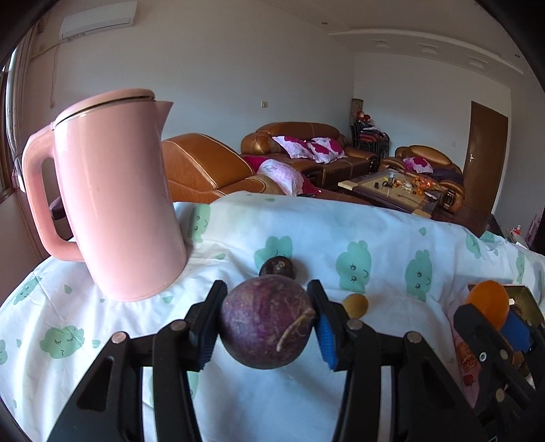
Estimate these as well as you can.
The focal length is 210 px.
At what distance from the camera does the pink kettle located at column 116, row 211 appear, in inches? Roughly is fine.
6
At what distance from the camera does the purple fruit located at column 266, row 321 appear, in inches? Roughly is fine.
3
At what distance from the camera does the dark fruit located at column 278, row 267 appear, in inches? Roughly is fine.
9
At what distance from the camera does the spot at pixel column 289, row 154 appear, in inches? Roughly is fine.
89
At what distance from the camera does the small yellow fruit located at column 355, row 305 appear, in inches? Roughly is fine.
7
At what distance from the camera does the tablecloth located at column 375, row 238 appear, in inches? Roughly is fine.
9
